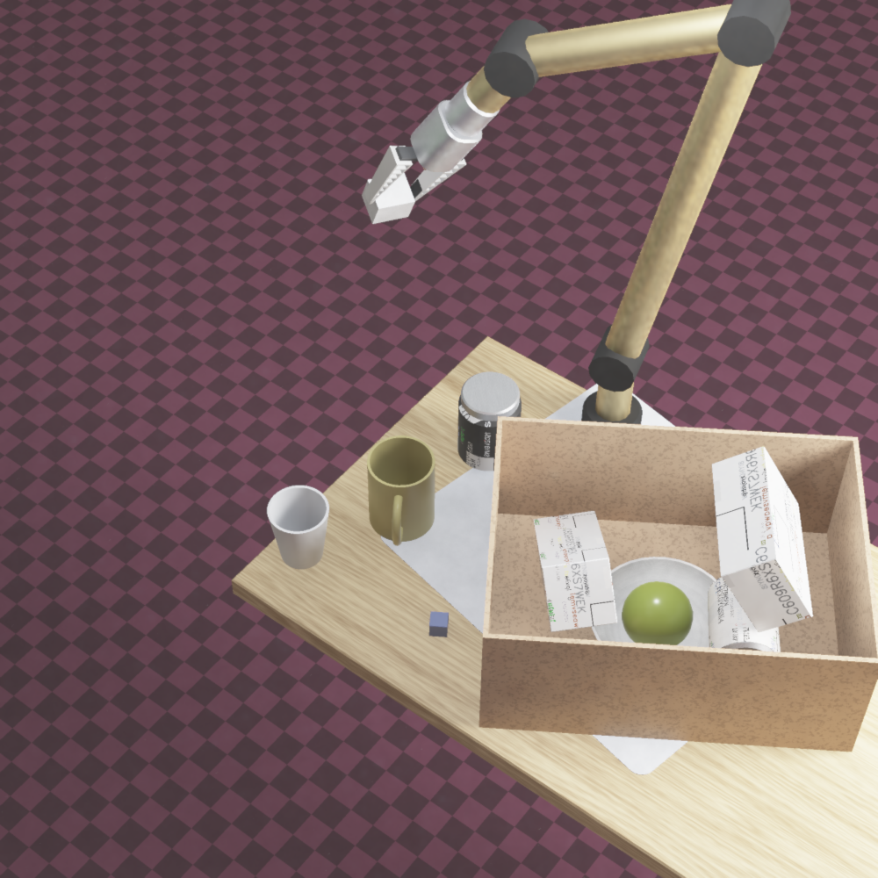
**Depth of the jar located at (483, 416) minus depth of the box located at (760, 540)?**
0.27 metres

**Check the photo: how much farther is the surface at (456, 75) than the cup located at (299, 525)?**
1.84 metres

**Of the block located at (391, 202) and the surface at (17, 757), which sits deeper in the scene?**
the surface at (17, 757)

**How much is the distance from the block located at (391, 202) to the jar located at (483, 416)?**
0.27 metres

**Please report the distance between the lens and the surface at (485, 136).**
3.71 metres

